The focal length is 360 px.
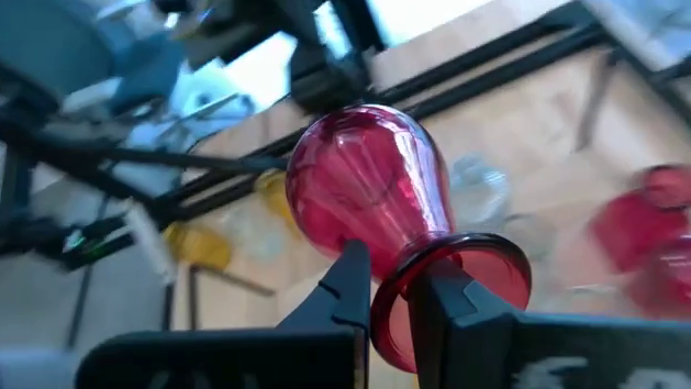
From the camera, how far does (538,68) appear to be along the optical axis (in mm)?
501

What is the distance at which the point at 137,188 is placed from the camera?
0.564 m

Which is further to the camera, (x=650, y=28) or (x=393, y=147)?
(x=650, y=28)

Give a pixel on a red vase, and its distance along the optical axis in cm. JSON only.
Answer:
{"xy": [371, 199], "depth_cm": 11.3}

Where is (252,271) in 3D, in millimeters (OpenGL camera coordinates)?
(-140, -116, -539)

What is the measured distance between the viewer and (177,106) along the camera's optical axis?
6.987 ft

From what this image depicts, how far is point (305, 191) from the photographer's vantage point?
131mm

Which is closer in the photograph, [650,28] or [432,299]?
[432,299]

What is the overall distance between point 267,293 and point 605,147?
473 millimetres

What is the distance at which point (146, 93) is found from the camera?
1586 mm

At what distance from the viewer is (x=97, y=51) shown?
5.535 ft

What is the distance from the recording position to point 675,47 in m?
0.421

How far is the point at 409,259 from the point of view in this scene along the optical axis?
0.292ft

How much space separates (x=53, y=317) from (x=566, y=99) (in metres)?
2.588

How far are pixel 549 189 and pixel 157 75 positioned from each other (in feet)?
5.614

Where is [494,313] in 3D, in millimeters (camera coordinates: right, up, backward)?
(26, -21, -62)

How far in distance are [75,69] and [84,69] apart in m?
0.033

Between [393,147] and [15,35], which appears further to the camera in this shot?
[15,35]
